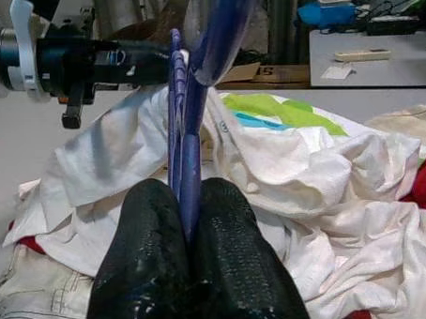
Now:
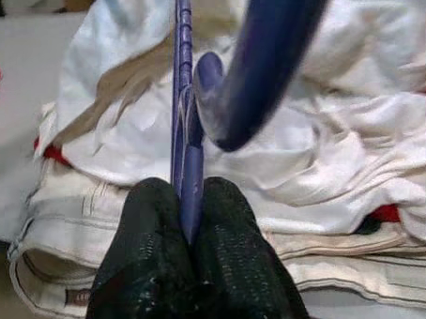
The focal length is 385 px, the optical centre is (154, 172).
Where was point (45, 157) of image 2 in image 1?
[18, 243]
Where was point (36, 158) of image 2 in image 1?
[8, 243]
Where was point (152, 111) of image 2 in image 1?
hidden
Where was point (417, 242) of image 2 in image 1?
out of view
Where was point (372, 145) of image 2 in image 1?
[341, 247]
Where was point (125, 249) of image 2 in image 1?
on the gripper
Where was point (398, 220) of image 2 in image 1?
out of view
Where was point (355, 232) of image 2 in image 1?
out of view
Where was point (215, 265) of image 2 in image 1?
on the gripper
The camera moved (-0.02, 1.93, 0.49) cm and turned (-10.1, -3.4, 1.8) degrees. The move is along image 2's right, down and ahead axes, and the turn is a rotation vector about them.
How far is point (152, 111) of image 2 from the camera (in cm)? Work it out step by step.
Match in image 1: hidden, so can't triangulate
Depth ≈ 32.7 cm
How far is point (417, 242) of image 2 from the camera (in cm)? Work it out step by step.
Match in image 1: out of view, so can't triangulate
Depth ≈ 23.9 cm
